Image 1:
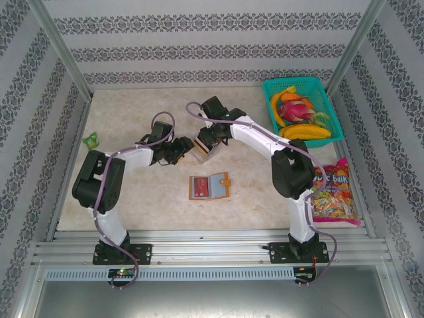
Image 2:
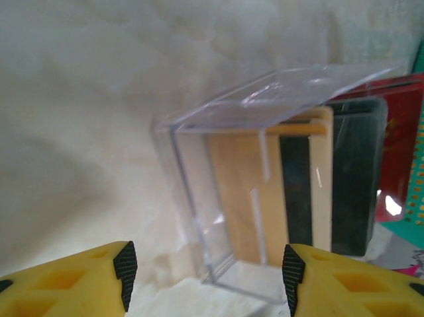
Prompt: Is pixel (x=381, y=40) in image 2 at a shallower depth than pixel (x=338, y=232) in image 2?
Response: No.

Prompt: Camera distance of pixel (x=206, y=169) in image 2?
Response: 14.2 centimeters.

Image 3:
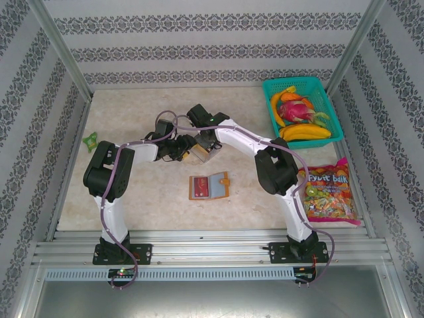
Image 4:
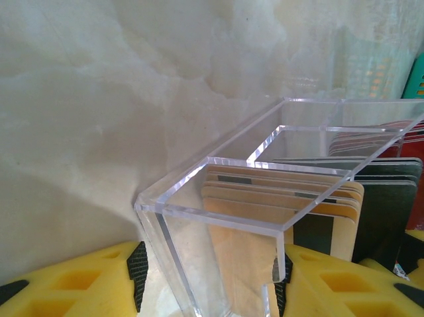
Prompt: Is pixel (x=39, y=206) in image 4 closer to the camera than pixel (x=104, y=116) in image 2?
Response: Yes.

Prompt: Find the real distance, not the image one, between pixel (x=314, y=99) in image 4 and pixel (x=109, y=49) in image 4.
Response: 13.7 centimeters.

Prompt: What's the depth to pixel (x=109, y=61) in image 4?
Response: 7.0 centimeters.

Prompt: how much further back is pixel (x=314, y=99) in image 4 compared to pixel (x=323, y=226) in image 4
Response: 8.4 centimeters.

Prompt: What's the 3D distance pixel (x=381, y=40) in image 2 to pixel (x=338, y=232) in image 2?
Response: 24.2 centimeters.

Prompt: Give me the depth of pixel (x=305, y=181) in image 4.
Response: 8.4 centimeters.

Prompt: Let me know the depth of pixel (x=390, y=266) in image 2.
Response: 59.4 centimeters.

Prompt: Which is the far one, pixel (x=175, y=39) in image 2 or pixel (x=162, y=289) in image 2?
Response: Pixel (x=162, y=289) in image 2.

